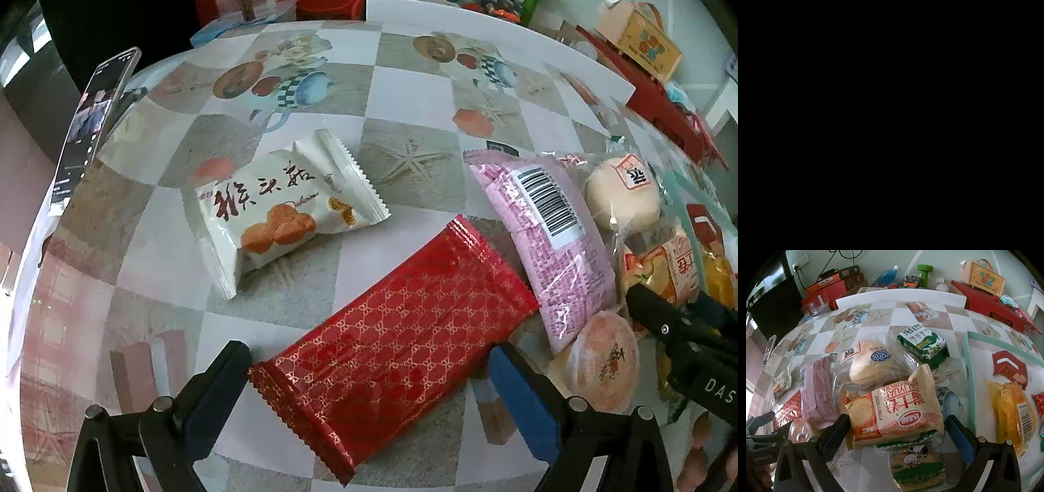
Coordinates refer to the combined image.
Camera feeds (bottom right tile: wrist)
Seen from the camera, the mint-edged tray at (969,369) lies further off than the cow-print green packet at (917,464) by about 0.045 meters.
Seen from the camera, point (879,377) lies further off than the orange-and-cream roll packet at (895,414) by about 0.025 meters.
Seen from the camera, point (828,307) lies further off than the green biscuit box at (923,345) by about 0.228 meters.
